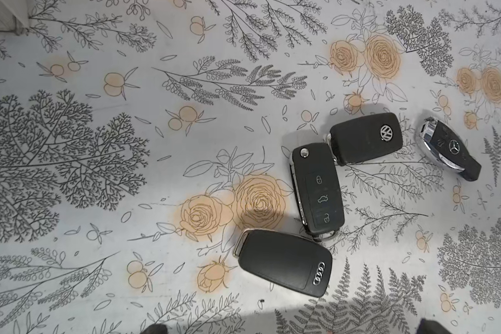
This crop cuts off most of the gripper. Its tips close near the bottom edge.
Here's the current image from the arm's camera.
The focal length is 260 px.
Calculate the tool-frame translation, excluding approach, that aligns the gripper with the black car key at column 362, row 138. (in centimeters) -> 5.9 centimeters to the right, 2.6 centimeters up
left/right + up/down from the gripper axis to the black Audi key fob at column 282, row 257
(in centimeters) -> 0.4 centimeters to the left, 3.2 centimeters down
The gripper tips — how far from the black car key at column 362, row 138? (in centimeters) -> About 15.4 centimeters
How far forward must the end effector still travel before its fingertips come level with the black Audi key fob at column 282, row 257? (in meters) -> About 0.075 meters
